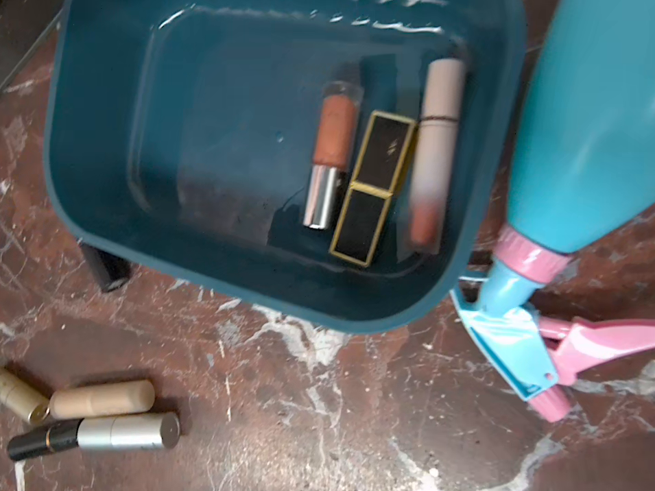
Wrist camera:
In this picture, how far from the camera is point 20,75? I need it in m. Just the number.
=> 0.356
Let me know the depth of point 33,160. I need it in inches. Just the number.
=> 13.9
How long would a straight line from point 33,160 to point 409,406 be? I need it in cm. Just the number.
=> 33.1
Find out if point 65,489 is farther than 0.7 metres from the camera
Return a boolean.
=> false
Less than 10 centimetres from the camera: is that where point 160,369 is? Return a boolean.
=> false
